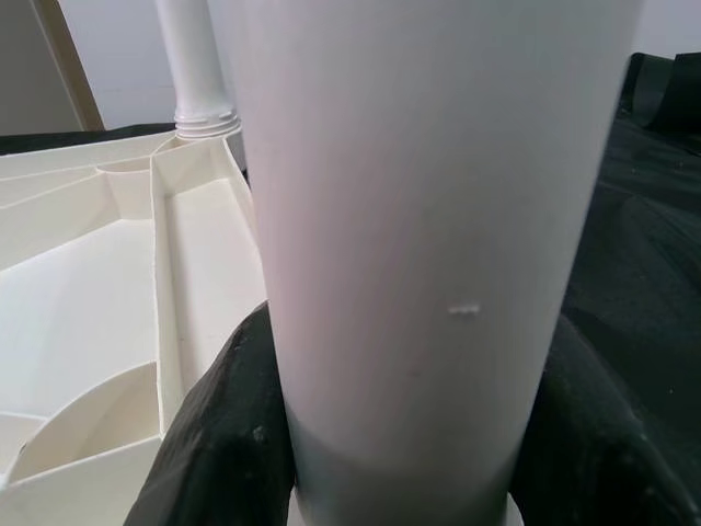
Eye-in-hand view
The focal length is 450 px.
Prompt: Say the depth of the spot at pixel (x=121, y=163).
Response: 32.1 cm

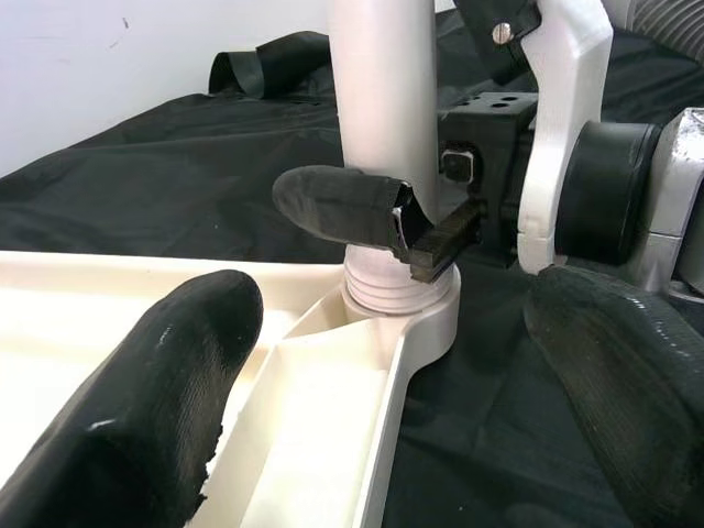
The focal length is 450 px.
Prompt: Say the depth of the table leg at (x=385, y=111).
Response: 14.7 cm

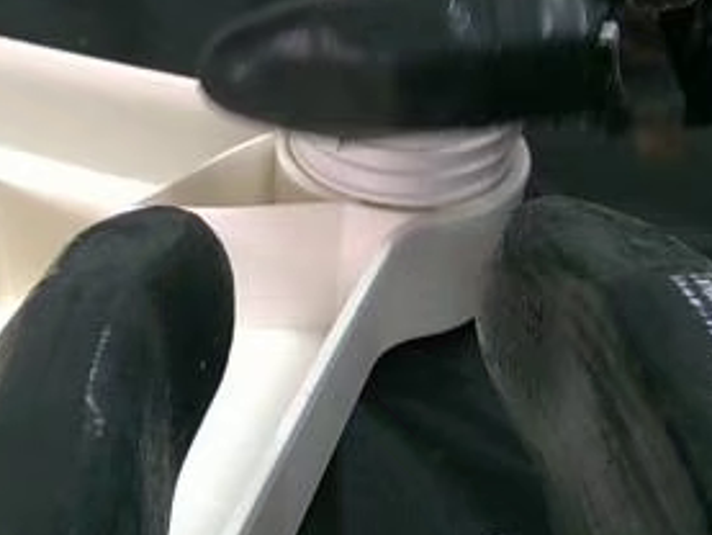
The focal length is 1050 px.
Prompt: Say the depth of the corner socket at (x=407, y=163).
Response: 19.4 cm

